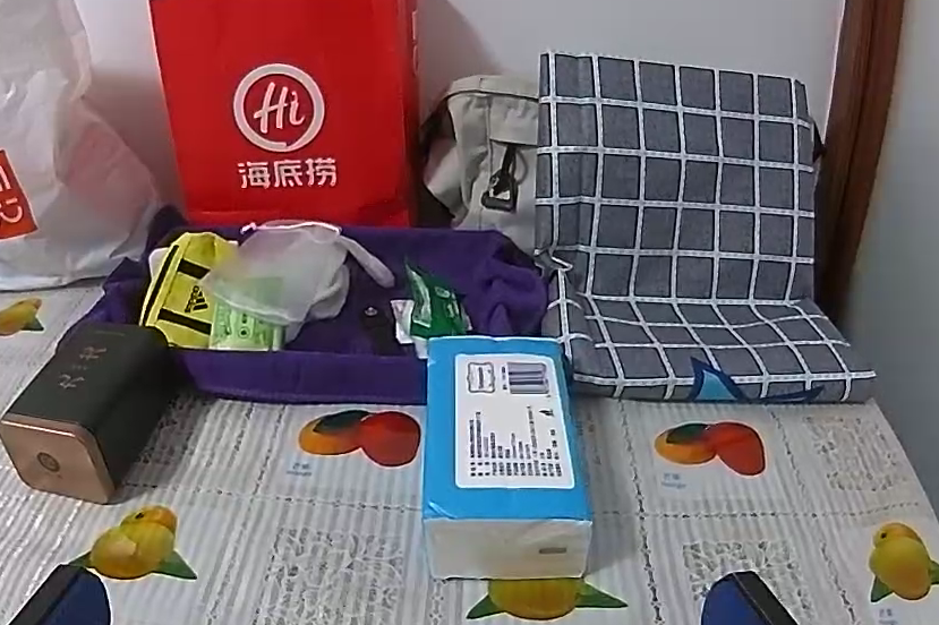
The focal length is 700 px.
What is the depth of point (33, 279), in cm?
64.9
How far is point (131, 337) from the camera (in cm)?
47.7
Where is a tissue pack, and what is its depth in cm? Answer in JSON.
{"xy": [505, 451], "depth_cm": 38.4}
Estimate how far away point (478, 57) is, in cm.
67.4
